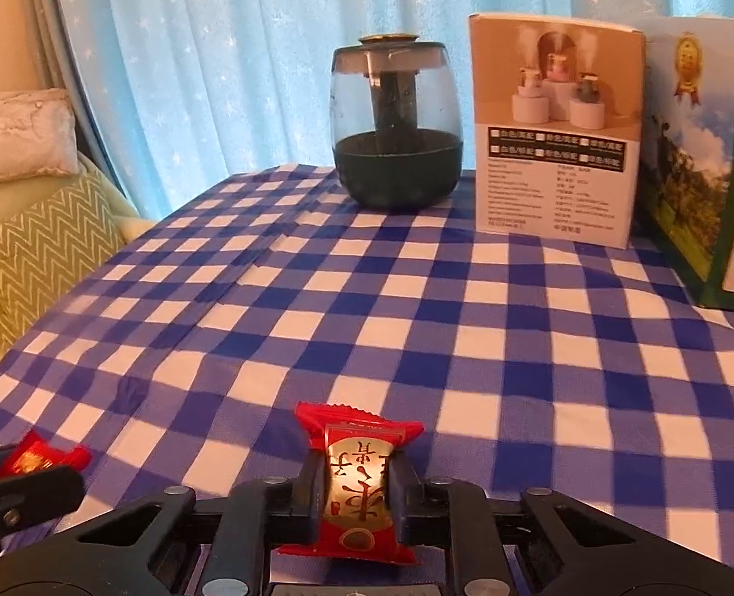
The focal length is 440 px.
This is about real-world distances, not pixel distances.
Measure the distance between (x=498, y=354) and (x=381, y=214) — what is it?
0.703 feet

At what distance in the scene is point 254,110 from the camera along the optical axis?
81.7cm

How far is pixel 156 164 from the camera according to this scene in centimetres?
107.1

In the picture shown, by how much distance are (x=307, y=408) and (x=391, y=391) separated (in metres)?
0.08

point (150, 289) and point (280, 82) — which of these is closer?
point (150, 289)

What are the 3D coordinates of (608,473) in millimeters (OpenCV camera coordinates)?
(108, 74, 165)

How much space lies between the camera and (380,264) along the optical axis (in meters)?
0.33

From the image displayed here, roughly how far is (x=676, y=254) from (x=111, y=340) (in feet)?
1.43

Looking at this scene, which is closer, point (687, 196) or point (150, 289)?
point (687, 196)

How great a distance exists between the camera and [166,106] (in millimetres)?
942

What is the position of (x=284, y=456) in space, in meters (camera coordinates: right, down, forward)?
(-0.038, 0.073, 0.196)

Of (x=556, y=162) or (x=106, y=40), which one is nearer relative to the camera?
(x=556, y=162)

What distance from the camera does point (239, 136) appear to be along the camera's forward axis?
2.831ft

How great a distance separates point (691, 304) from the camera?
259mm

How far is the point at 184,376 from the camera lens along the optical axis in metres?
0.25

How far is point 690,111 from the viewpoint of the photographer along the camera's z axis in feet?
0.79

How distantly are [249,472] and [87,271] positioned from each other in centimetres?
96.3
